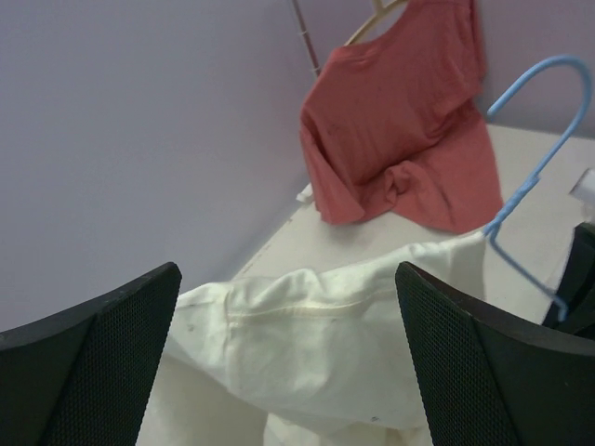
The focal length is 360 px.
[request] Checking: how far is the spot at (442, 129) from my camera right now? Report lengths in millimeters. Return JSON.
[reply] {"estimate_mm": 828}
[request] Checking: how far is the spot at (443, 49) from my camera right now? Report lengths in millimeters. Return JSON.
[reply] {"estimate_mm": 700}
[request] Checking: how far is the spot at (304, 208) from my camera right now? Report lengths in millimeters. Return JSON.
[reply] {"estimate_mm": 897}
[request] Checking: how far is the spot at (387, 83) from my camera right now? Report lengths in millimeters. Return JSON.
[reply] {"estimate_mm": 663}
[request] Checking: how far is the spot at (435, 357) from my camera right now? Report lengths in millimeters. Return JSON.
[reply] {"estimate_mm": 108}
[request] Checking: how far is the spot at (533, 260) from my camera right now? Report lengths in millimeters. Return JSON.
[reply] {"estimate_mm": 599}
